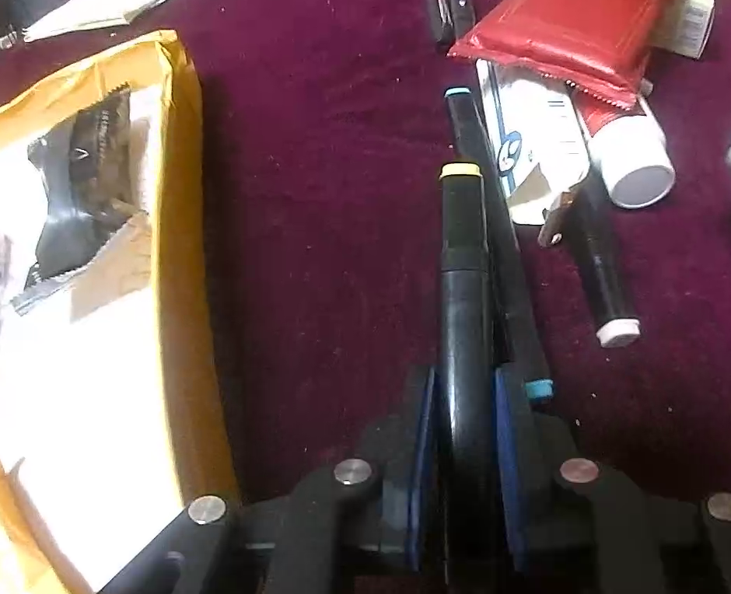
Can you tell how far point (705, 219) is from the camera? About 6.5 in from the camera.
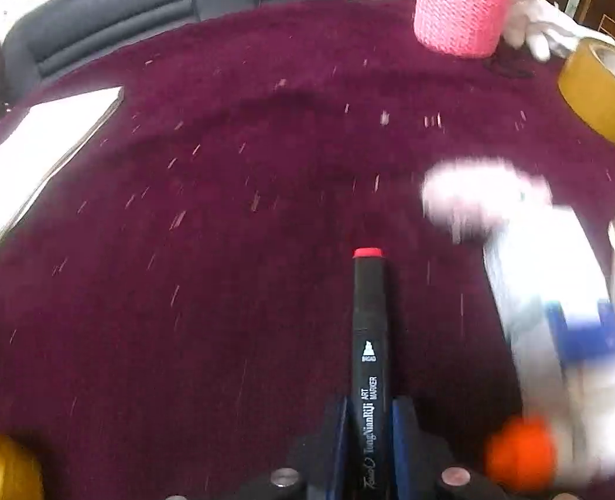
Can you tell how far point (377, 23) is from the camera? About 11.9 in from the camera.
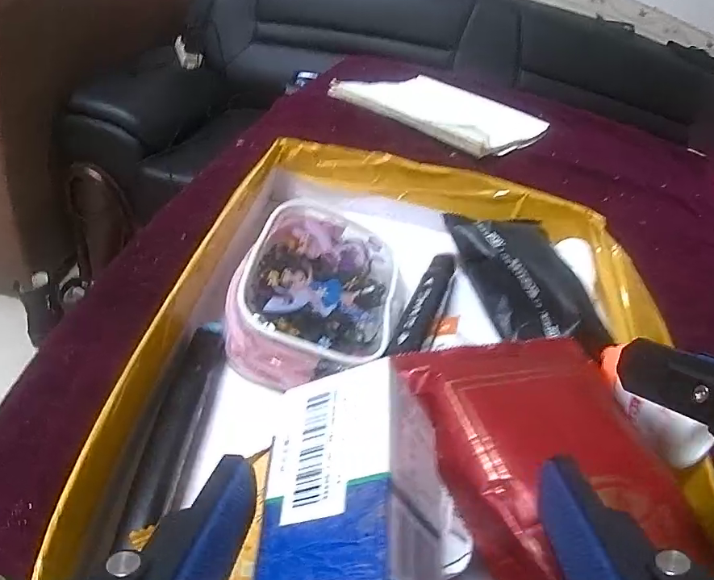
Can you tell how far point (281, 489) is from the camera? About 4.5 in from the camera.
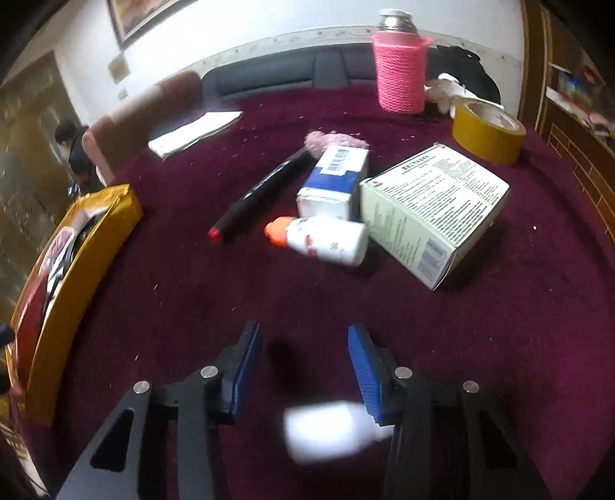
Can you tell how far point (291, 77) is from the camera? About 40.0 in from the camera.
